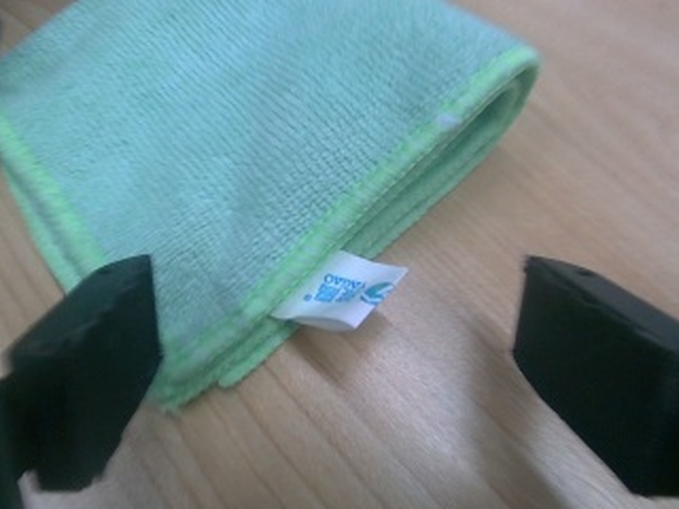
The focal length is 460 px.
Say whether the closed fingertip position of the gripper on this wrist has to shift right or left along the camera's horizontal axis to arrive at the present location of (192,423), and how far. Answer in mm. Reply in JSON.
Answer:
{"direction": "left", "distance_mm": 33}

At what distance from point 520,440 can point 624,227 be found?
0.064 m

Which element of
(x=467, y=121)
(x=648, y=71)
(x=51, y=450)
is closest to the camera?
(x=51, y=450)

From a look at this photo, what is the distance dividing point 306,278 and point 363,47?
5.5cm

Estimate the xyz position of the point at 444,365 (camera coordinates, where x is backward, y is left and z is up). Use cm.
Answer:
(-11.2, -2.5, -2.6)

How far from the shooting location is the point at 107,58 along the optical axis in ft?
0.430

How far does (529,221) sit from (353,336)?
0.190 ft

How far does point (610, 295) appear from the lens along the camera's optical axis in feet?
0.247

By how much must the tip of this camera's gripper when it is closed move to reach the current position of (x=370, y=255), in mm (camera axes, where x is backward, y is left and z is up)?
(0, -9, 6)

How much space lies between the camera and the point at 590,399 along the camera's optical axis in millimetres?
76

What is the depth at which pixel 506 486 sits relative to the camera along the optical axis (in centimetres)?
10.0

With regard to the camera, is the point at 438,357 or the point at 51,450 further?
the point at 438,357

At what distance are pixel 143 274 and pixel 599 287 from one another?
7.6 centimetres

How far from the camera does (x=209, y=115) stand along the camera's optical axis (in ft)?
0.370

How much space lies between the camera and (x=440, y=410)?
4.22 inches

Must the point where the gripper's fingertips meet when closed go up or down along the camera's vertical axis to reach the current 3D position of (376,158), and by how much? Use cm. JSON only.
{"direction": "up", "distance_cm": 2.6}

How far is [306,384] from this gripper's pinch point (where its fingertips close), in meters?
0.026

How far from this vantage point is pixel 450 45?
100 mm

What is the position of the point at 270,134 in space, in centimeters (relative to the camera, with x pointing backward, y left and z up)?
(-10.3, 1.6, 2.7)

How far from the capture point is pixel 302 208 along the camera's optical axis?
95 mm

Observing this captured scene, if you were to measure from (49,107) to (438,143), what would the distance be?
0.367ft

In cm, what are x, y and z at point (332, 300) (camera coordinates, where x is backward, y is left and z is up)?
(-9.0, 0.2, -0.9)

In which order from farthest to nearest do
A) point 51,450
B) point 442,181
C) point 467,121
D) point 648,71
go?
1. point 648,71
2. point 442,181
3. point 467,121
4. point 51,450

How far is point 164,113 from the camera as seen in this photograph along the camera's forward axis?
118 millimetres

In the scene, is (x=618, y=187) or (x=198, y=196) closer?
(x=198, y=196)

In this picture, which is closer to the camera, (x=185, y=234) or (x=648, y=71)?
(x=185, y=234)

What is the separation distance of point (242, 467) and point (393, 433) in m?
0.034
